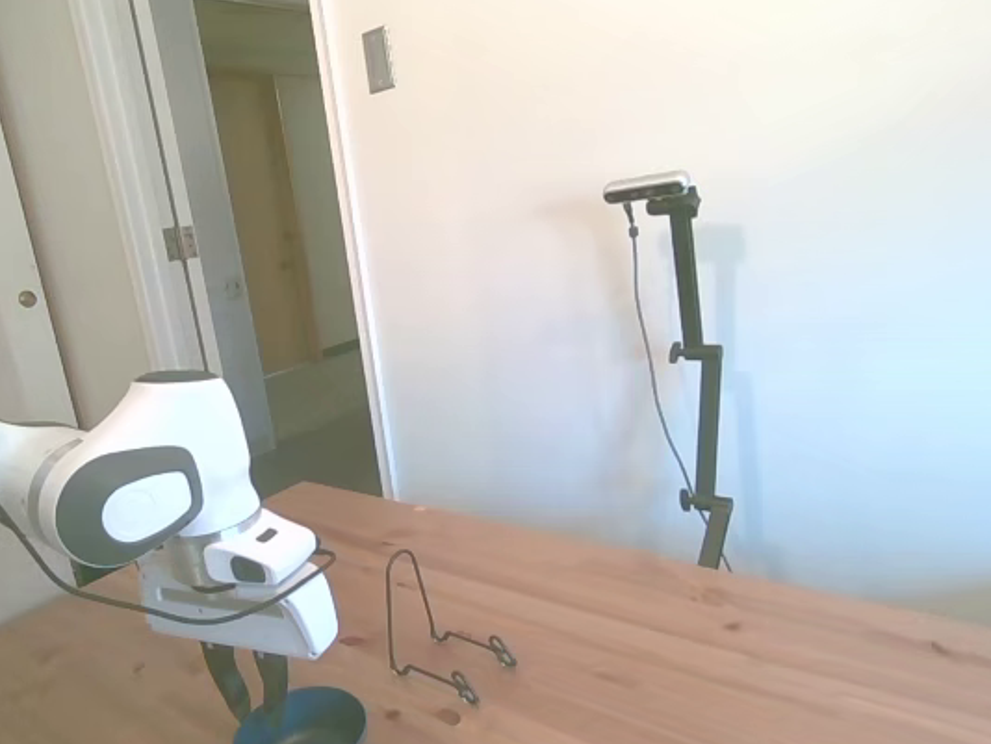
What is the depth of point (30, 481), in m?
0.551
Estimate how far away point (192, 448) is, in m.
0.581
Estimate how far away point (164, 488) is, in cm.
54.7
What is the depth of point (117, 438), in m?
0.548
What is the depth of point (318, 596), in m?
0.622
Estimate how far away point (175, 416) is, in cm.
57.4
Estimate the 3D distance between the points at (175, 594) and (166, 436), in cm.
18.9
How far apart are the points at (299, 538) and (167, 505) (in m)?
0.123
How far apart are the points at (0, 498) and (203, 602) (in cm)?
19.2
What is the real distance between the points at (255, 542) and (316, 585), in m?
0.063
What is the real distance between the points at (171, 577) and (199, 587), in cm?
4.6
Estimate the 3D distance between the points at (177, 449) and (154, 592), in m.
0.195
